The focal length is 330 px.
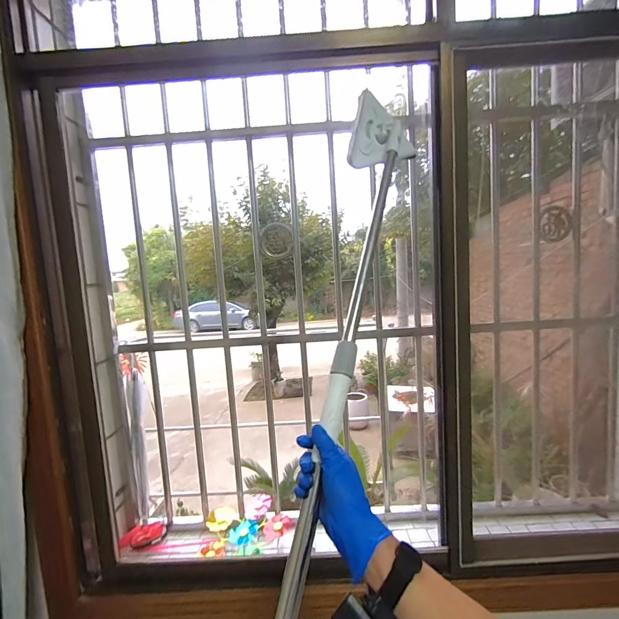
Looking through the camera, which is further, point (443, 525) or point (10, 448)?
point (443, 525)

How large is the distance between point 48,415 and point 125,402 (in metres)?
0.289

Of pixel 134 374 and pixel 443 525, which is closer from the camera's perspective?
pixel 443 525

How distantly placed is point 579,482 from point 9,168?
9.917ft

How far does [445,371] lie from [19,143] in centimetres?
114.1

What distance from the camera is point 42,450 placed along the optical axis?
81.3 cm

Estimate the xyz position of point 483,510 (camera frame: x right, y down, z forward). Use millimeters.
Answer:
(566, 654, 1065)

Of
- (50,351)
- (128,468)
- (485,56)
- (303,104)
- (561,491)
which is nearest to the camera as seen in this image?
(50,351)

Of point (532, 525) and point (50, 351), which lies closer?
point (50, 351)

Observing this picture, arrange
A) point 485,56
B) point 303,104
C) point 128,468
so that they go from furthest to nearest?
point 485,56, point 128,468, point 303,104

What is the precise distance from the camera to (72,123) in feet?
3.205

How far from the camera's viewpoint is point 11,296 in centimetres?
72.8

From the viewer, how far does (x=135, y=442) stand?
3.643ft

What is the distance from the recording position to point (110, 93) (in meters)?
0.974

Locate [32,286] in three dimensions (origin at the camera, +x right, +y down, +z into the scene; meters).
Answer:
(-0.662, -0.056, 0.782)

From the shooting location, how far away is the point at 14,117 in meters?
0.733

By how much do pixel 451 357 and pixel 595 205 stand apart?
1.975m

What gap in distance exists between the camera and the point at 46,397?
0.811 meters

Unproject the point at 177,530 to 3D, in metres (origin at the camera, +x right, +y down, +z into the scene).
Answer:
(-0.434, 0.729, 1.081)

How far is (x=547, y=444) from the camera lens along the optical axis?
7.074ft

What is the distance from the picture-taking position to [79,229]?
0.971m

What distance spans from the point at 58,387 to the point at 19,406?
0.108m

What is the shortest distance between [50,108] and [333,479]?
3.229 feet
